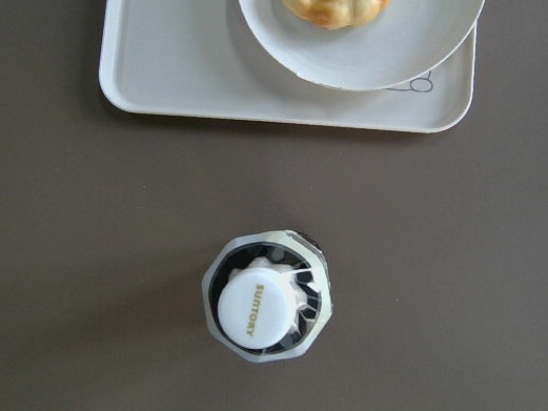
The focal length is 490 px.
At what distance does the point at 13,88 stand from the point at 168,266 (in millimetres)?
209

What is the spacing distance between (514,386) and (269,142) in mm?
275

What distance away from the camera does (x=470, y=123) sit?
39.1cm

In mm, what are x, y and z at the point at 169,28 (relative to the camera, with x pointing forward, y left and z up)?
(419, 89, 152)

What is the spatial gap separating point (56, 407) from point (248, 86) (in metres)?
0.312

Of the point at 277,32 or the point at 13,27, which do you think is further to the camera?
the point at 13,27

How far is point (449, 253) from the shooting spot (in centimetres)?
38.7

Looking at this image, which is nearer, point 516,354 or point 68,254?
point 516,354

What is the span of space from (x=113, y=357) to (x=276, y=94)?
25.8 cm

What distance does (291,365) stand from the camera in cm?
39.5

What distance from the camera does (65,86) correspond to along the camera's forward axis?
0.426m

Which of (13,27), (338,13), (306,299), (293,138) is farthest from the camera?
(13,27)

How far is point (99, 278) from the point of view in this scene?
0.414 metres

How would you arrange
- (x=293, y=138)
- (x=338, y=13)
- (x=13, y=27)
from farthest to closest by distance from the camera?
(x=13, y=27) > (x=293, y=138) > (x=338, y=13)

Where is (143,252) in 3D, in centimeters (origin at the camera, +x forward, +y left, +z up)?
(41.2, 10.9, -4.0)

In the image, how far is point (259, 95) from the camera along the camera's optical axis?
408 mm

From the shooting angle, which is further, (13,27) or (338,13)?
(13,27)

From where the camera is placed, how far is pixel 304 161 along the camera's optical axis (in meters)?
0.403

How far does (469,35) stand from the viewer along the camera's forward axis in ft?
1.281

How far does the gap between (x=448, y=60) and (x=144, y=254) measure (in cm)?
29.9

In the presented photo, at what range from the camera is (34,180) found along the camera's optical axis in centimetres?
42.4

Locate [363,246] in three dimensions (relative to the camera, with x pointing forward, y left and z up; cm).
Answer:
(39.4, -7.3, -3.3)

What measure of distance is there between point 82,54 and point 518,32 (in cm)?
36.9
